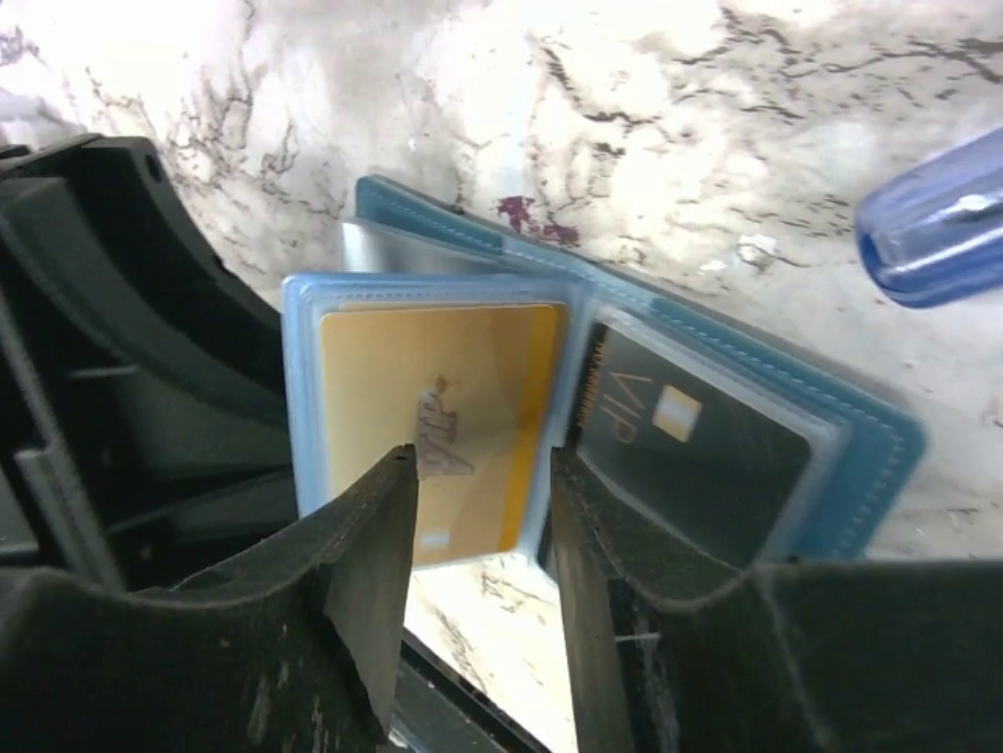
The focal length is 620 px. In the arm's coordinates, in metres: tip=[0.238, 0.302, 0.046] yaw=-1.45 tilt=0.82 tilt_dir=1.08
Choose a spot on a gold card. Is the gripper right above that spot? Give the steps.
Gold card: pixel (455, 380)
Spot straight below the gripper: (516, 441)
Offset right in the image ≈ -0.007 m
Offset up in the image ≈ 0.020 m
Image right, in the arm's axes = (cos(yaw), sin(yaw)) = (cos(-1.45), sin(-1.45)) = (0.121, -0.993)
Image up, in the arm's axes = (-sin(yaw), cos(yaw)) = (0.993, 0.121)
Move = offset right × image right + offset up × image up = -0.007 × (0.121, -0.993) + 0.020 × (0.993, 0.121) = (0.019, 0.009) m
Goal = tip + move = (0.238, 0.302) + (0.019, 0.009) = (0.257, 0.311) m
Distance to move = √(0.019² + 0.009²) = 0.021 m
Lined up (within 0.02 m)? 0.021 ≥ 0.02, so no
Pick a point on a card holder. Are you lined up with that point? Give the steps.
Card holder: pixel (869, 446)
Spot straight below the gripper: (516, 441)
Offset right in the image ≈ 0.075 m
Offset up in the image ≈ 0.020 m
Image right, in the arm's axes = (cos(yaw), sin(yaw)) = (cos(-1.45), sin(-1.45)) = (0.121, -0.993)
Image up, in the arm's axes = (-sin(yaw), cos(yaw)) = (0.993, 0.121)
Move = offset right × image right + offset up × image up = 0.075 × (0.121, -0.993) + 0.020 × (0.993, 0.121) = (0.029, -0.072) m
Goal = tip + move = (0.238, 0.302) + (0.029, -0.072) = (0.267, 0.230) m
Distance to move = √(0.029² + (-0.072)²) = 0.078 m
Lined up (within 0.02 m)? 0.078 ≥ 0.02, so no
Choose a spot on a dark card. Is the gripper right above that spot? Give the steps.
Dark card: pixel (709, 466)
Spot straight below the gripper: (516, 441)
Offset right in the image ≈ 0.048 m
Offset up in the image ≈ 0.008 m (as if seen from straight overhead; perspective puts the point's pixel below the landing spot)
Image right, in the arm's axes = (cos(yaw), sin(yaw)) = (cos(-1.45), sin(-1.45)) = (0.121, -0.993)
Image up, in the arm's axes = (-sin(yaw), cos(yaw)) = (0.993, 0.121)
Move = offset right × image right + offset up × image up = 0.048 × (0.121, -0.993) + 0.008 × (0.993, 0.121) = (0.014, -0.047) m
Goal = tip + move = (0.238, 0.302) + (0.014, -0.047) = (0.252, 0.255) m
Distance to move = √(0.014² + (-0.047)²) = 0.049 m
Lined up (within 0.02 m)? 0.049 ≥ 0.02, so no
